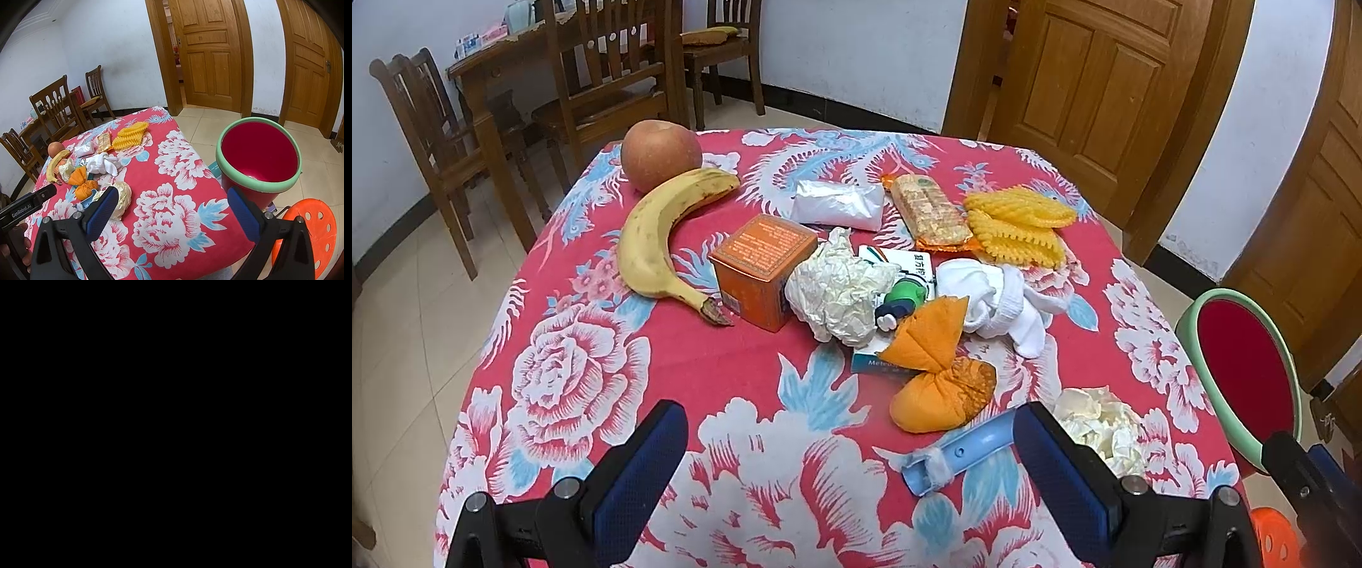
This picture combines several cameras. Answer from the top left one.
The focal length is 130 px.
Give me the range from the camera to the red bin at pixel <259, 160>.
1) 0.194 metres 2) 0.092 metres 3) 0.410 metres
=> 3) 0.410 metres
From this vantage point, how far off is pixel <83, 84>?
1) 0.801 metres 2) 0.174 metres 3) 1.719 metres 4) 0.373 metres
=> 3) 1.719 metres
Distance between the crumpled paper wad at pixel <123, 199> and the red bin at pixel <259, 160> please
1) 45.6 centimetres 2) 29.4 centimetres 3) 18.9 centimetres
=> 1) 45.6 centimetres
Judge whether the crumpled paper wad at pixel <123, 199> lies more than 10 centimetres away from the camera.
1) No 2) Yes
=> 2) Yes
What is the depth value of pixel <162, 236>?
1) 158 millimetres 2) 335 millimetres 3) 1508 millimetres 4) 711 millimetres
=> 1) 158 millimetres
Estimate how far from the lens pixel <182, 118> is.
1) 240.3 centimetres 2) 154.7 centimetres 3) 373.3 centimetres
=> 2) 154.7 centimetres
